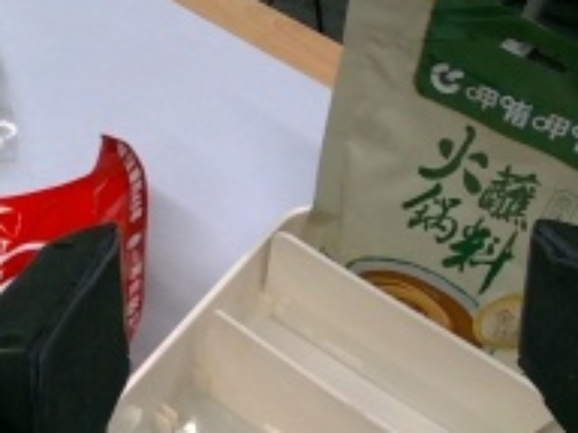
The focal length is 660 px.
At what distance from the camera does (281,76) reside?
44.2 cm

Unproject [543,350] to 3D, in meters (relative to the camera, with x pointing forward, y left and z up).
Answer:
(0.094, -0.036, -0.019)

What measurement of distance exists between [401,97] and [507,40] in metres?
0.048

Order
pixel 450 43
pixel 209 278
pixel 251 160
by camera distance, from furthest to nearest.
pixel 251 160 → pixel 209 278 → pixel 450 43

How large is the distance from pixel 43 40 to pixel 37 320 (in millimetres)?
404

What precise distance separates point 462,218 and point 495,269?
0.024 metres

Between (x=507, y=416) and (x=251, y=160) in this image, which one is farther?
(x=251, y=160)

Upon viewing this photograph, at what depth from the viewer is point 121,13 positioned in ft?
1.511

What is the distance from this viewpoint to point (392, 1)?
22.4 centimetres

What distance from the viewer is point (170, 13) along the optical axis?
47.0 centimetres

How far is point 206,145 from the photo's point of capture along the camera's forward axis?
0.388 meters

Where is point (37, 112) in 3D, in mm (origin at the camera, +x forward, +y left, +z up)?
(382, 149, 61)

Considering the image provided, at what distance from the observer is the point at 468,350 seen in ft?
0.819

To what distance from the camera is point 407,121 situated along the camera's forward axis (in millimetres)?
251

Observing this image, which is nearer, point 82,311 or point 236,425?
point 82,311

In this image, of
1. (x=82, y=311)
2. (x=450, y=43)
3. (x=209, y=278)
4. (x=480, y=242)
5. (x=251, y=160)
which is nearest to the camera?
(x=82, y=311)

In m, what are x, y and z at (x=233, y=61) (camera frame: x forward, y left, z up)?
(0.444, 0.038, 0.105)

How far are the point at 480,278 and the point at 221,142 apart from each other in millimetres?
188

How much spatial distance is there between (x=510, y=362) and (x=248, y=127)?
0.696ft

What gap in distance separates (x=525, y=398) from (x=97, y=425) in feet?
0.684

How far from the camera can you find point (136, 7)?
467 millimetres

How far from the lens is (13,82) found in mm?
396

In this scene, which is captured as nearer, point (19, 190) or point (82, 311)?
point (82, 311)
